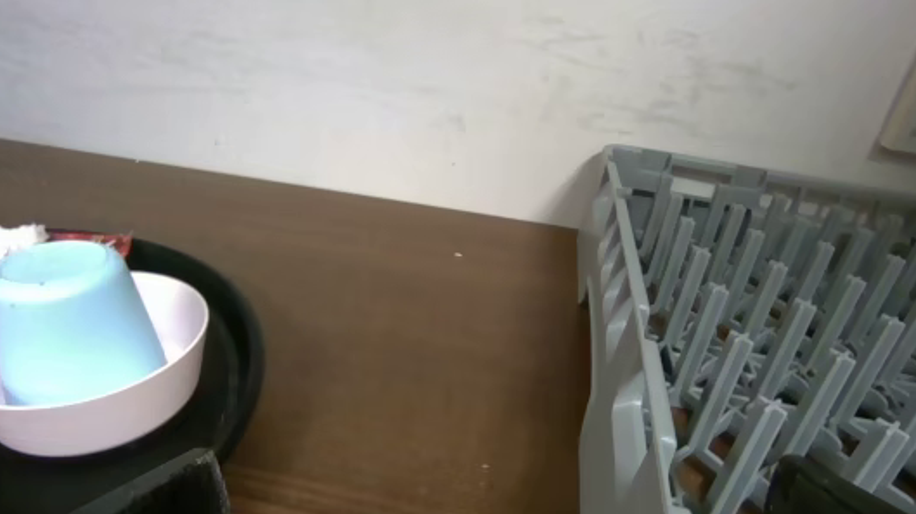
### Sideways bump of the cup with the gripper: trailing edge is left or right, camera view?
right

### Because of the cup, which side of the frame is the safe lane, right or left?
right

